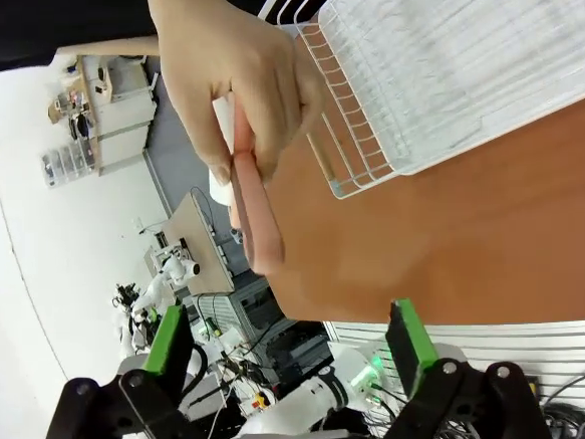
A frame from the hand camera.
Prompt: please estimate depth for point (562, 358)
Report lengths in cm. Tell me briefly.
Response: Point (562, 358) sits 47.7 cm from the camera.

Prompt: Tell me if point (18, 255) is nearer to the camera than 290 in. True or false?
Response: true

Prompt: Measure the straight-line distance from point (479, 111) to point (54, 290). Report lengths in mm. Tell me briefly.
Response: Measured in 3D, the distance from point (479, 111) to point (54, 290) is 5419 mm.

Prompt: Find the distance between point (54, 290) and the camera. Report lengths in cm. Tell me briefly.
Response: From the viewpoint of this photo, point (54, 290) is 429.9 cm away.

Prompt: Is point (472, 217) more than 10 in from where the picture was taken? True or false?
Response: true

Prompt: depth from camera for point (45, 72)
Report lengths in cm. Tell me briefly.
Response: Measured from the camera, point (45, 72) is 392.4 cm away.

